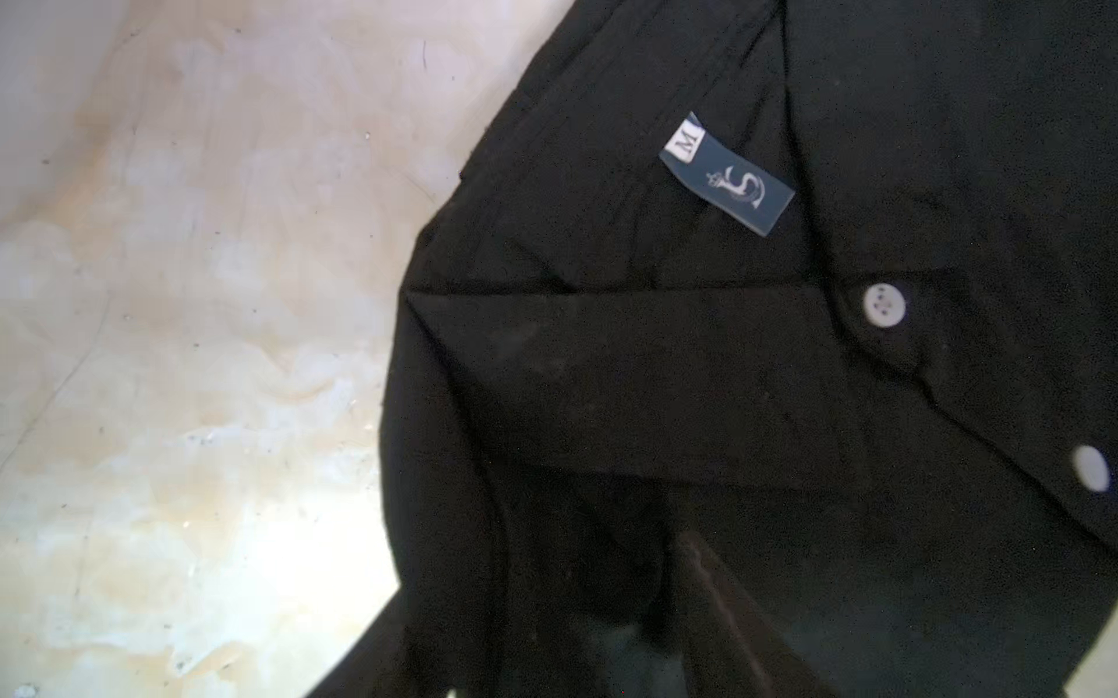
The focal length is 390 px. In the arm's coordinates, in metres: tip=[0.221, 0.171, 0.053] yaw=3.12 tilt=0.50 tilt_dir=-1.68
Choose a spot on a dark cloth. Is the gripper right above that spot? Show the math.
Dark cloth: at (956, 161)
Going straight down, the gripper lands at: (557, 497)
Gap right in the picture ~ 0.122 m
Gap up in the picture ~ 0.106 m
Picture right, in the arm's axes = (cos(yaw), sin(yaw)) = (cos(3.12), sin(3.12)) = (-1.000, 0.022)
Picture up, in the arm's axes = (-sin(yaw), cos(yaw)) = (-0.022, -1.000)
Move = gap right * picture right + gap up * picture up = 0.122 * (-1.000, 0.022) + 0.106 * (-0.022, -1.000) = (-0.124, -0.103) m
Goal = tip + move = (0.221, 0.171) + (-0.124, -0.103) = (0.097, 0.068) m
Length of the move = sqrt((-0.124)**2 + (-0.103)**2) = 0.161 m
Lined up (within 0.02 m)? 0.161 >= 0.02, so no
